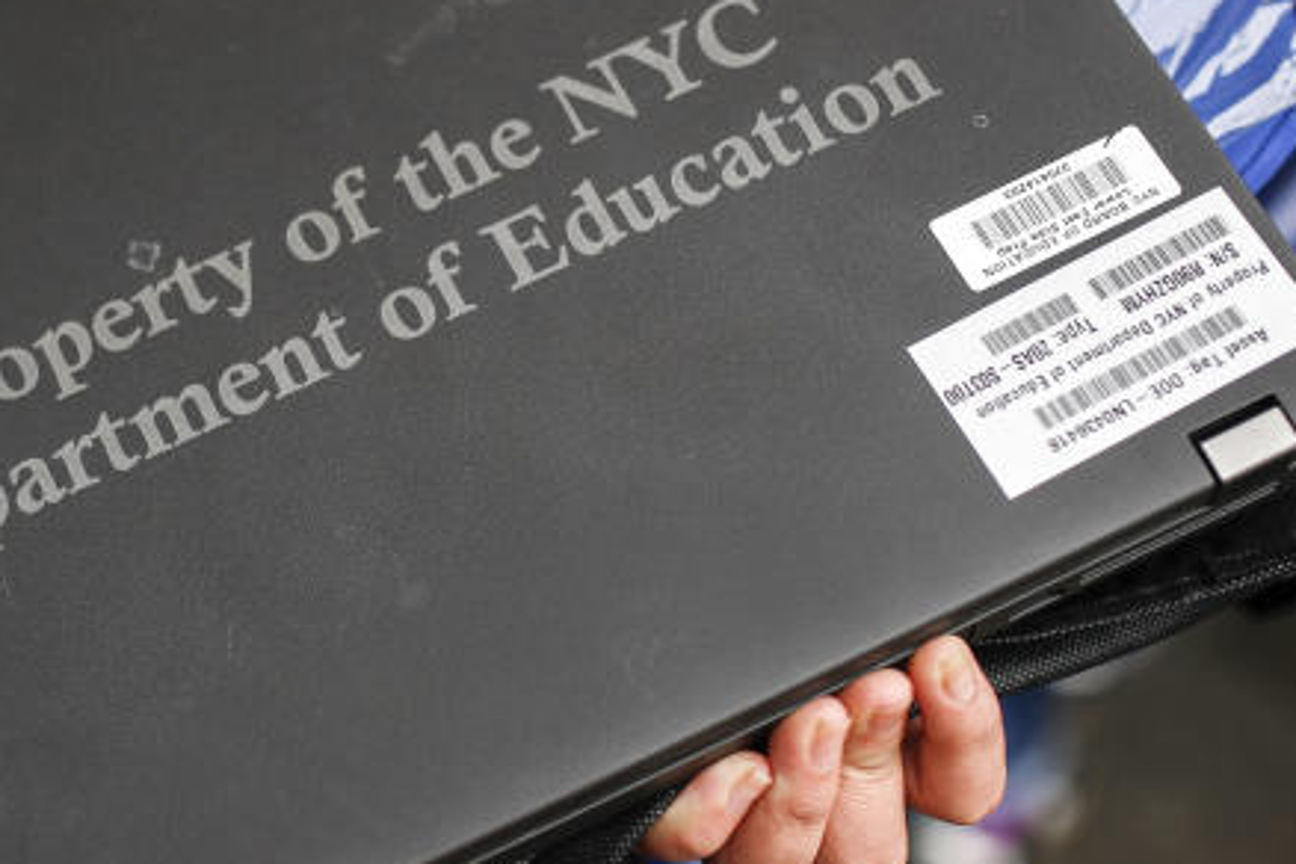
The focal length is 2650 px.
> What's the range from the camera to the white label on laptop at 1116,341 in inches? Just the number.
21.5
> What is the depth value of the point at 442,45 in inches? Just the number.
22.8
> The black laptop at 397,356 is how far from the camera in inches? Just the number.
21.8
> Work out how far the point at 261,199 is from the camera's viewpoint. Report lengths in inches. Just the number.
22.4
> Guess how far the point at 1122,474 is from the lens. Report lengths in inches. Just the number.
21.2
